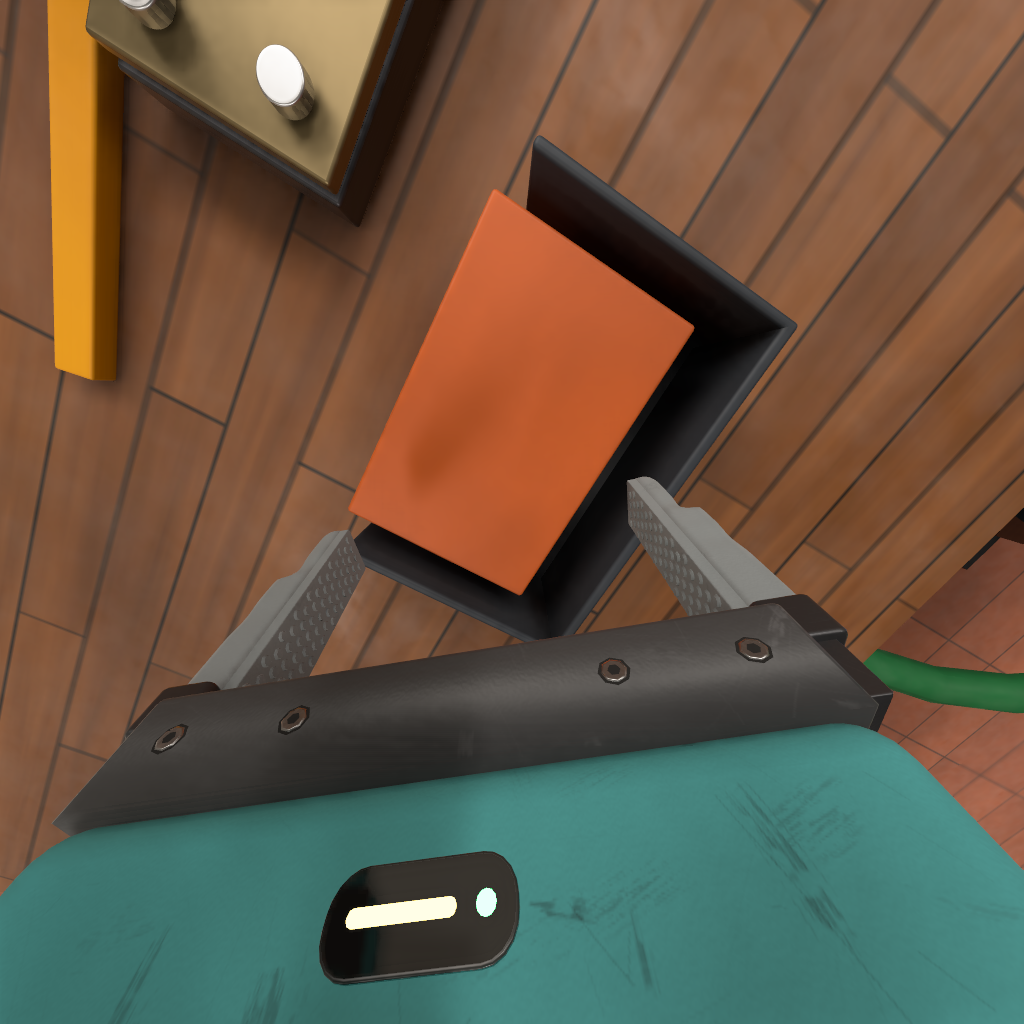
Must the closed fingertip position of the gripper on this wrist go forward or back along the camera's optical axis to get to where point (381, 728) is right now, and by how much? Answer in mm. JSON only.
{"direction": "back", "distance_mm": 97}

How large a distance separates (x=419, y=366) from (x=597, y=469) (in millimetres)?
98

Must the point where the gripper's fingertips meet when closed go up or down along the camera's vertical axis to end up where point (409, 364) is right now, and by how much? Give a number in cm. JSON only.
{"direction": "up", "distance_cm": 10.0}

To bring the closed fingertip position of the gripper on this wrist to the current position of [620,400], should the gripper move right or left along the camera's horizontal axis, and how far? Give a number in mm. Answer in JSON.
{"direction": "right", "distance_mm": 60}

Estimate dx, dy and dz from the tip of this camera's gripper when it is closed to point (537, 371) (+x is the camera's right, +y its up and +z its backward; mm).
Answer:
(21, 70, -20)

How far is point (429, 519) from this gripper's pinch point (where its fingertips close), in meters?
0.054

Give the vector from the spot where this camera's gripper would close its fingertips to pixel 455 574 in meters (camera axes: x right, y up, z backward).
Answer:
(-0.025, -0.032, -0.071)

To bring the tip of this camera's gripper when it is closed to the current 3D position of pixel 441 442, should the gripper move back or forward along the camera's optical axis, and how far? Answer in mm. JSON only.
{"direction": "forward", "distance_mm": 30}

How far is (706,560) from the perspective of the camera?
95 mm

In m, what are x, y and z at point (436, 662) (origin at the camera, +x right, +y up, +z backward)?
(-0.013, -0.026, -0.064)

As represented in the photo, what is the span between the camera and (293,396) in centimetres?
24.6

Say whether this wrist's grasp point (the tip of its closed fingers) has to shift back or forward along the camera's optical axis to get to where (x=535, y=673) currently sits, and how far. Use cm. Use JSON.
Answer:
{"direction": "back", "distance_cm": 9.4}

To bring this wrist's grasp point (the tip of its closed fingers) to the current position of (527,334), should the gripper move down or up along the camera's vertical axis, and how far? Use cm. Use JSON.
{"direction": "up", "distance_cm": 8.5}

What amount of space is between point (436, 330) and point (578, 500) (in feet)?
0.341

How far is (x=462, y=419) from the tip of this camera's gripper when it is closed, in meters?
0.058

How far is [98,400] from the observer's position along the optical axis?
0.805 ft

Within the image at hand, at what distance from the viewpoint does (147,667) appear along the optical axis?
31.2cm

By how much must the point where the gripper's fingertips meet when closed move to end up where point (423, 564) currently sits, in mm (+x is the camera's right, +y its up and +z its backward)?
(-42, -24, -62)

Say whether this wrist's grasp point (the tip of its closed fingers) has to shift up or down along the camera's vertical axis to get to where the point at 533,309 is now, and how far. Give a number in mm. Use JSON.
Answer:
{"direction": "up", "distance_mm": 95}

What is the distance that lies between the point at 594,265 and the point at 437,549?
0.151 m
